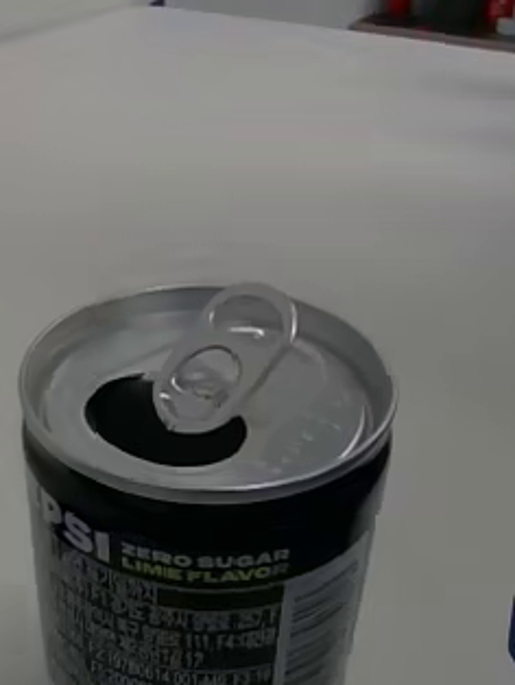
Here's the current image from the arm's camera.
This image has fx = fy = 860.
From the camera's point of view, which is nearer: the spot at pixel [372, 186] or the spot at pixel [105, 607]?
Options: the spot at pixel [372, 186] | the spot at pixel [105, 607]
the spot at pixel [105, 607]

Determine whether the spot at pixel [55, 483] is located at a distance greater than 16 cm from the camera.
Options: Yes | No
No

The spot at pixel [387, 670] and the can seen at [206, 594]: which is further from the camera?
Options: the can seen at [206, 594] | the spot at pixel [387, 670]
the spot at pixel [387, 670]

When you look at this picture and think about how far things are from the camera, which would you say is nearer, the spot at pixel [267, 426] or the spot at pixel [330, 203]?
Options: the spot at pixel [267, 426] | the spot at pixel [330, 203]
the spot at pixel [267, 426]

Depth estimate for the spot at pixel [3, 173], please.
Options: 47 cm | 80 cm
47 cm

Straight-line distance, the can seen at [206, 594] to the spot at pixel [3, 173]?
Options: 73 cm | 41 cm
41 cm

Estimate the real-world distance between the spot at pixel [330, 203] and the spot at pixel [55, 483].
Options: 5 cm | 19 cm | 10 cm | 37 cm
37 cm

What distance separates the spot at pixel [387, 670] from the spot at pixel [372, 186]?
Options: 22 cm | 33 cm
33 cm

